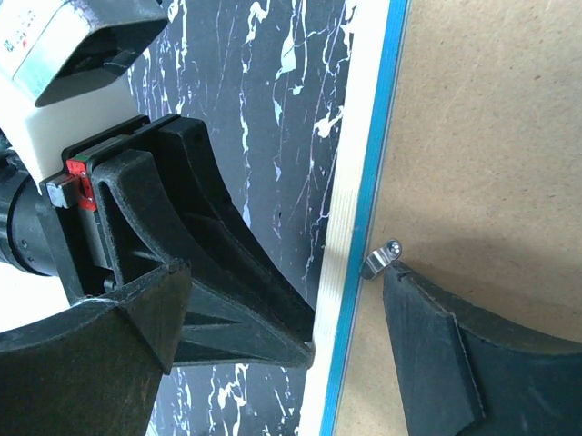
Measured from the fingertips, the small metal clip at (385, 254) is 4 centimetres away.
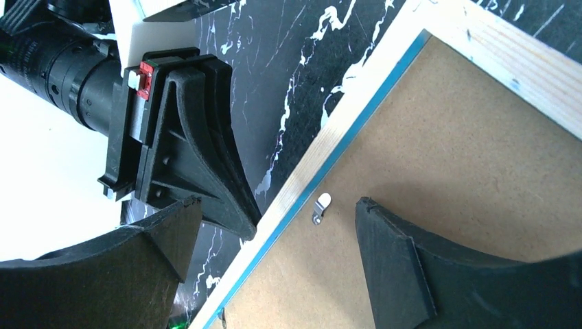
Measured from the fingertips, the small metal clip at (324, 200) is 4 centimetres away.
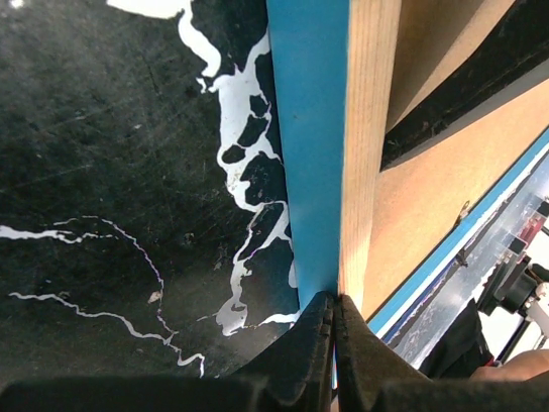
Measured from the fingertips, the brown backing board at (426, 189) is 7 centimetres away.
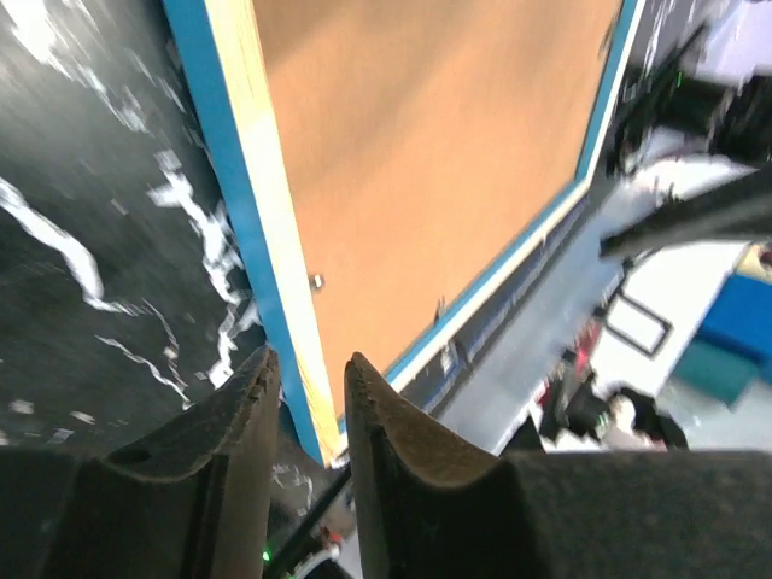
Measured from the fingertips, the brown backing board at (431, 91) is 14 centimetres away.
